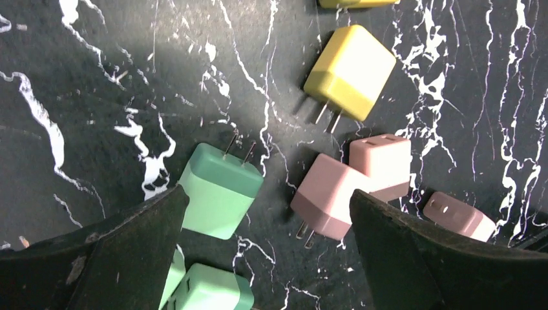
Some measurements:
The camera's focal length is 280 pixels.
In the camera's view, which way would the green cube-shaped plastic plug at pixel (176, 274) need to slide to line up with the yellow plug at pixel (355, 64): left or right?
(a) right (b) left
a
In a y-up frame laid over the photo, is the y component of the offset vector from the green cube-shaped plastic plug at pixel (176, 274) toward the yellow plug at pixel (355, 64) negative or positive?
(a) negative (b) positive
b
If a tag for the gripper must sit beside it facing away from the green cube-shaped plastic plug at pixel (176, 274), should it go on the gripper's right or left side?
(a) left (b) right
b
With y measured upward from the image's bottom edge, is the y of the green cube-shaped plastic plug at pixel (176, 274) greater than the y of the yellow plug at pixel (355, 64)?
(a) yes (b) no
b
